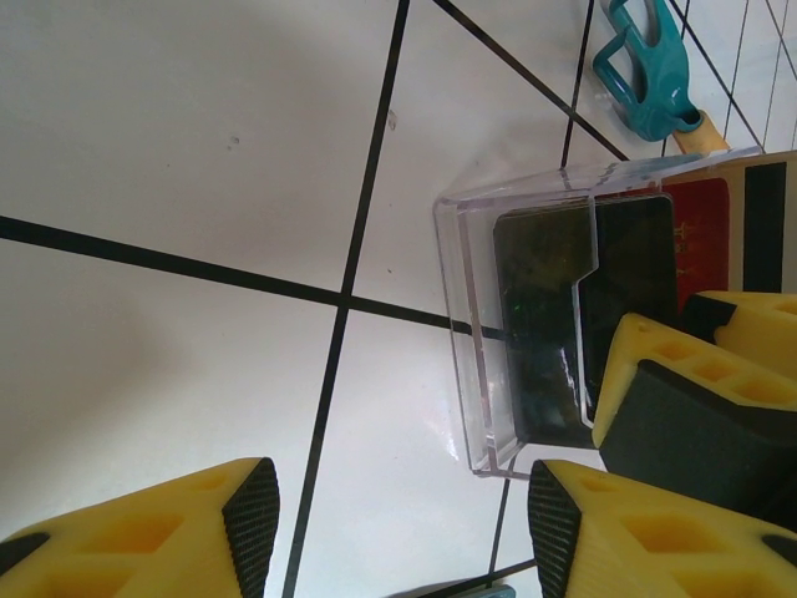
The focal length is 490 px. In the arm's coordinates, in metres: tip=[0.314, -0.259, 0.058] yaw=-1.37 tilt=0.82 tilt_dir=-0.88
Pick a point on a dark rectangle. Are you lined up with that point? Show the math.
Dark rectangle: pixel (765, 181)
Going straight down, the gripper lands at: (271, 417)
Offset right in the image ~ 0.164 m
Offset up in the image ~ 0.069 m
Image right, in the arm's axes = (cos(yaw), sin(yaw)) = (cos(-1.37), sin(-1.37)) = (0.199, -0.980)
Image up, in the arm's axes = (-sin(yaw), cos(yaw)) = (0.980, 0.199)
Move = offset right * image right + offset up * image up = 0.164 * (0.199, -0.980) + 0.069 * (0.980, 0.199) = (0.100, -0.147) m
Goal = tip + move = (0.314, -0.259) + (0.100, -0.147) = (0.414, -0.406) m
Distance to move = sqrt(0.100**2 + (-0.147)**2) = 0.178 m
Lined up (within 0.02 m)? 0.178 >= 0.02, so no
